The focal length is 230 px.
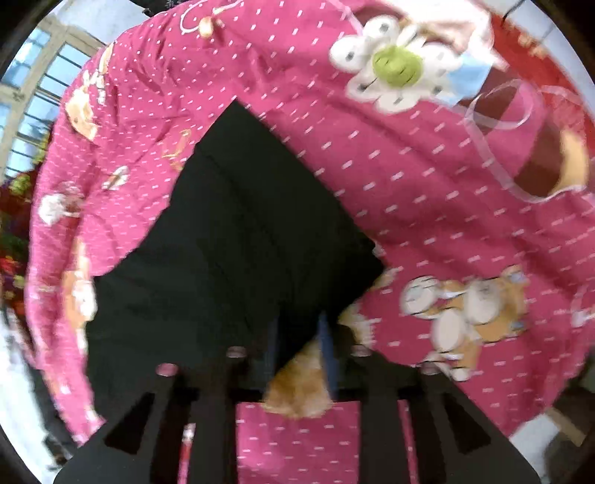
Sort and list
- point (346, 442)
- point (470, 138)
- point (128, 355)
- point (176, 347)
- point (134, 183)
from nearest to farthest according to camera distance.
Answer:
point (470, 138) → point (346, 442) → point (176, 347) → point (128, 355) → point (134, 183)

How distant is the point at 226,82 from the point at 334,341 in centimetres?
24.5

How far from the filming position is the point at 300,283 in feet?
0.480

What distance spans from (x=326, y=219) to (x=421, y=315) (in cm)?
9.0

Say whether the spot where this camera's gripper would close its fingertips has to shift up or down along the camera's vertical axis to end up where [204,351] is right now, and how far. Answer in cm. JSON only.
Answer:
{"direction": "down", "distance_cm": 4.9}

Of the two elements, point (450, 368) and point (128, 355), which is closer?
point (450, 368)

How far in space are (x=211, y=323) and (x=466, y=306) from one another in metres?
0.191

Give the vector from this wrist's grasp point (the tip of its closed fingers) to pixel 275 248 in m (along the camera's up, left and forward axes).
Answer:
(0.037, 0.015, 0.025)

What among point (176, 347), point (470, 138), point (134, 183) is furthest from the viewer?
point (134, 183)

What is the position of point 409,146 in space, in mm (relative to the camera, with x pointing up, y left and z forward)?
(66, -73, 123)

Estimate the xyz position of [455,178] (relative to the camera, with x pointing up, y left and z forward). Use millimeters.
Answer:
(45, -100, 113)

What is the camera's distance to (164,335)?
184 millimetres

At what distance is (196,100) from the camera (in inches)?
8.22

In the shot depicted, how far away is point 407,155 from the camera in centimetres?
12.3

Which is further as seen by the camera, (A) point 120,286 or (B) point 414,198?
(A) point 120,286

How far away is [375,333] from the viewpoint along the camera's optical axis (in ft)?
0.447

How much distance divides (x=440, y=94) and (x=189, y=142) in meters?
0.246

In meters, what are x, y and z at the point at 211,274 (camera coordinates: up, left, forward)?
(-0.020, 0.067, 0.171)

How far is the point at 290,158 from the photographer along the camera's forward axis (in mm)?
150

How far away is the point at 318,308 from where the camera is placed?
142 mm

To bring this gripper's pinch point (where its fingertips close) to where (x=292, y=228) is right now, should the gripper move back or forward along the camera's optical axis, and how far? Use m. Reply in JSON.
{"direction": "forward", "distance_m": 0.021}

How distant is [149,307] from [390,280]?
22.2 cm

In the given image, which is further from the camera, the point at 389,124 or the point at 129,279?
the point at 129,279

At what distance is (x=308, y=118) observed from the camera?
0.518ft

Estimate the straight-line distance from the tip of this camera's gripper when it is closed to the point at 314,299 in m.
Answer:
0.018

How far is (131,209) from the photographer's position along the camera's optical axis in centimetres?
24.6

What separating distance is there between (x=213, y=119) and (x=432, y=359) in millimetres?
288
